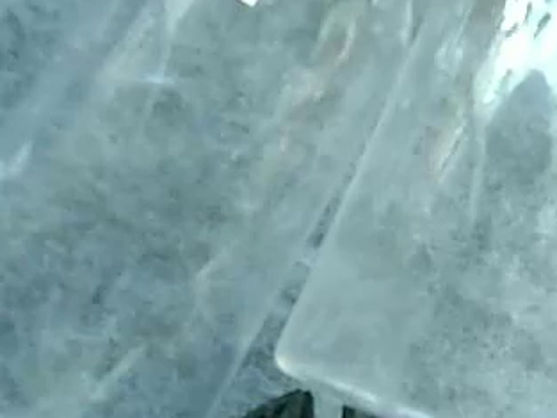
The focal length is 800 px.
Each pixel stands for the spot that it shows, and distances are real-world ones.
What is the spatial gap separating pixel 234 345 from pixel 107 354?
0.063 ft

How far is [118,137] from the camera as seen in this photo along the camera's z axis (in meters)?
0.13

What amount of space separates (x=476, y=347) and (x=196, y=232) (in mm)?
50

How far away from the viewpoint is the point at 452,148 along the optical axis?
13.5cm

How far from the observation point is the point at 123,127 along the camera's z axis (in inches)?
5.26

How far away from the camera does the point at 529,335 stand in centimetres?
13.2

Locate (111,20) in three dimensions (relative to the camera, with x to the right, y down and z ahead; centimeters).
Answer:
(-2.6, -3.0, 13.6)

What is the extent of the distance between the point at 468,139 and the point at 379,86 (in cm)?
1.8

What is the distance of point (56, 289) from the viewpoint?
0.424 feet

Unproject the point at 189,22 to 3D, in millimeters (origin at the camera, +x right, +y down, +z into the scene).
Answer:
(-14, -30, 137)

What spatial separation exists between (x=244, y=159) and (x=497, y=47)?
4.8cm

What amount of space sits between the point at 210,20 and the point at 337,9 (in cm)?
2.1

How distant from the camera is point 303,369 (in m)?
0.13

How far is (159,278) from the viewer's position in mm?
130

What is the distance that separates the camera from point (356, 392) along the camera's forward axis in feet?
0.42

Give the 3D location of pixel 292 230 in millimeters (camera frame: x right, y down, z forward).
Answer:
(2, 3, 132)

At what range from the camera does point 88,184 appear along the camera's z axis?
0.433ft
